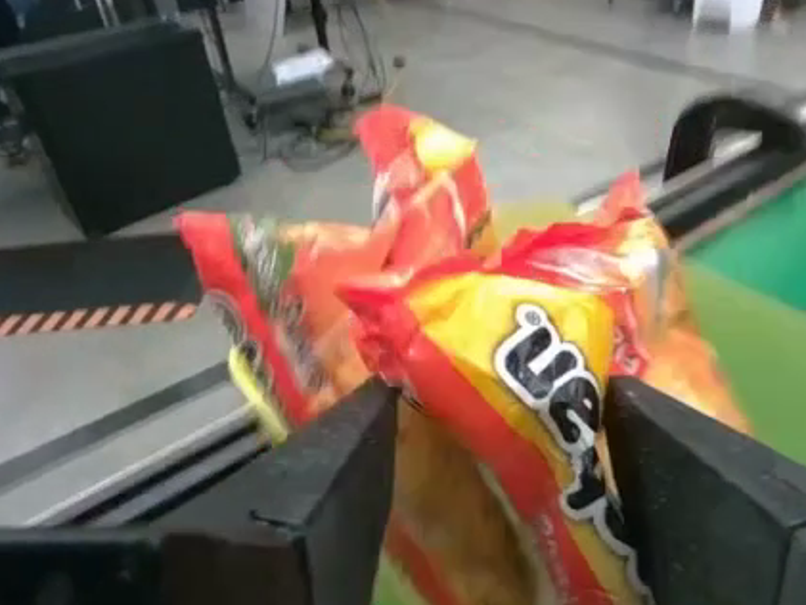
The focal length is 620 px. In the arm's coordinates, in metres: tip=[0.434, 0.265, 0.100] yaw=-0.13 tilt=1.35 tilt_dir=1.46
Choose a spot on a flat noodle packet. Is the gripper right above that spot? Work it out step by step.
Flat noodle packet: pixel (546, 403)
Going straight down, the gripper lands at: (503, 401)
Offset right in the image ≈ 0.006 m
Offset up in the image ≈ -0.012 m
Image right, in the arm's axes = (cos(yaw), sin(yaw)) = (cos(-0.13), sin(-0.13)) = (0.992, -0.130)
Image up, in the arm's axes = (-sin(yaw), cos(yaw)) = (0.130, 0.992)
Move = offset right × image right + offset up × image up = 0.006 × (0.992, -0.130) + (-0.012) × (0.130, 0.992) = (0.004, -0.013) m
Goal = tip + move = (0.434, 0.265) + (0.004, -0.013) = (0.438, 0.252) m
Length of the move = √(0.004² + (-0.013)²) = 0.014 m
Lined up (within 0.02 m)? 0.014 < 0.02, so yes
